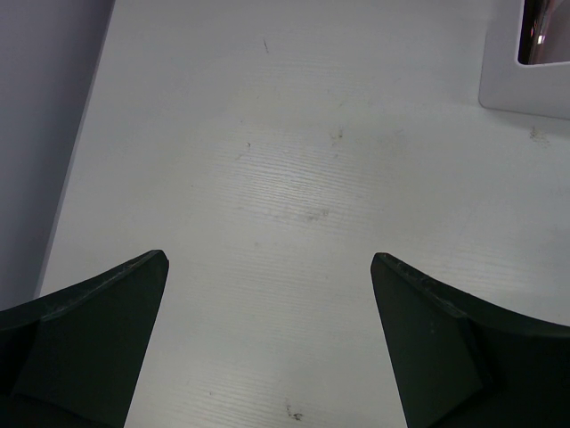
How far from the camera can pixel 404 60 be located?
367mm

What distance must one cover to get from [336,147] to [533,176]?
0.192 meters

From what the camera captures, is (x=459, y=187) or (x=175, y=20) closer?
(x=459, y=187)

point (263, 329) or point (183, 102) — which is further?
point (183, 102)

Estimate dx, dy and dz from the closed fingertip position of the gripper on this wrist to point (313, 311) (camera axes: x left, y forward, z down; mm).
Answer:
(-37, 183, 71)

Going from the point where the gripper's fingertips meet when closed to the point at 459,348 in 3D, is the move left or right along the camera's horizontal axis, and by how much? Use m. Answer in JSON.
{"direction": "right", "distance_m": 0.045}

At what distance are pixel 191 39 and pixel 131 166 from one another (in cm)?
16.1

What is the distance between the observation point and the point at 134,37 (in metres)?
0.403

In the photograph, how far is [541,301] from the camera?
31.4cm

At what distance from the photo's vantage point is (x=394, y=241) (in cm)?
33.6

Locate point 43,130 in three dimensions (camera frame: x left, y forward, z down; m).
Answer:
(0.262, 0.379, -0.098)

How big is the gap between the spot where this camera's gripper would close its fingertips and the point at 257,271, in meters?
0.199

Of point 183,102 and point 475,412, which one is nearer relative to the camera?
point 475,412

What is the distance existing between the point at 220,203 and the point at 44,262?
0.207 meters

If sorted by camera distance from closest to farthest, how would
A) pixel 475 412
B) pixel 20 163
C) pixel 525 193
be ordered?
pixel 475 412, pixel 525 193, pixel 20 163

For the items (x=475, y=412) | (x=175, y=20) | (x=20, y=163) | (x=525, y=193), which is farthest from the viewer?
(x=175, y=20)

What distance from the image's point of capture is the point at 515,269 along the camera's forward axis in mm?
321

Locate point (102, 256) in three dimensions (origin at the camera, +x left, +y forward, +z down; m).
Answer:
(0.186, 0.362, 0.039)

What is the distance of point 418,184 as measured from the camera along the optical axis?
0.343m

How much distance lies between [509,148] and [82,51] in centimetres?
48.8

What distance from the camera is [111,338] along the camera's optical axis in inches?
4.06

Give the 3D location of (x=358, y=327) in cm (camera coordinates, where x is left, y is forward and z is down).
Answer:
(-7.3, 32.6, 10.2)

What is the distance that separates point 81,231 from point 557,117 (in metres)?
0.499

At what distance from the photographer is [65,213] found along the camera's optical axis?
1.229 feet

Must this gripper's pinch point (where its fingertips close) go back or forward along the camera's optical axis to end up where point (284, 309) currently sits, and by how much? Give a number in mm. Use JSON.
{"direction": "forward", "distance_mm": 186}

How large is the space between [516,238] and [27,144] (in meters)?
0.500

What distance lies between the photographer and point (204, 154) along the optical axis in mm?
370
